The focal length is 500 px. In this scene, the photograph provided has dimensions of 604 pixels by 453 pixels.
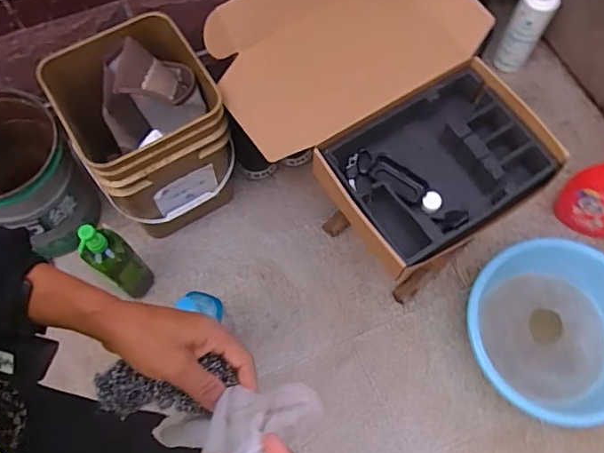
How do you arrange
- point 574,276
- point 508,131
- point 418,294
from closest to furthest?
point 508,131 → point 574,276 → point 418,294

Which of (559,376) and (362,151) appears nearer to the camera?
(362,151)

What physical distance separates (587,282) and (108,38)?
1041 mm

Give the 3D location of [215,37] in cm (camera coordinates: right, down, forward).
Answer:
(-15.7, -33.9, 95.0)

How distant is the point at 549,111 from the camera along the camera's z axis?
4.361ft

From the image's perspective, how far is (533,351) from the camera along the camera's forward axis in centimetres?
107.0

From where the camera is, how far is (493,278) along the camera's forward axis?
1.073 meters

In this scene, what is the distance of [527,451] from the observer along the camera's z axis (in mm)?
1008

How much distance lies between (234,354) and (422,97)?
695 millimetres

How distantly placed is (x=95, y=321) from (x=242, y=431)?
0.129 m

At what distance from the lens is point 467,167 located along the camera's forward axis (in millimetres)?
931

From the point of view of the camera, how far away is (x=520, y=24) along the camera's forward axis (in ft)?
4.029

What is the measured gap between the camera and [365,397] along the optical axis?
105.8 cm

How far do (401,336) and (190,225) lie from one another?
55.7 cm

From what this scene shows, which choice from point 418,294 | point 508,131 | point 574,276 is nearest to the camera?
point 508,131

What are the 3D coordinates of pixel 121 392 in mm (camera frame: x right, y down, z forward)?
(-131, 121, 358)

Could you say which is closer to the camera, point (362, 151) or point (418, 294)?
point (362, 151)

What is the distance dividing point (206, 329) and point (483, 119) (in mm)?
752

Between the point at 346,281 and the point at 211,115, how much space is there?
18.92 inches

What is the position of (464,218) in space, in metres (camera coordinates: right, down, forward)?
(0.277, -0.011, 0.864)

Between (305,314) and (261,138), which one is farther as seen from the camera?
(305,314)

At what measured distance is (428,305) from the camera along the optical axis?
3.689 ft

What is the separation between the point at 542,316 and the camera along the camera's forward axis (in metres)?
1.091
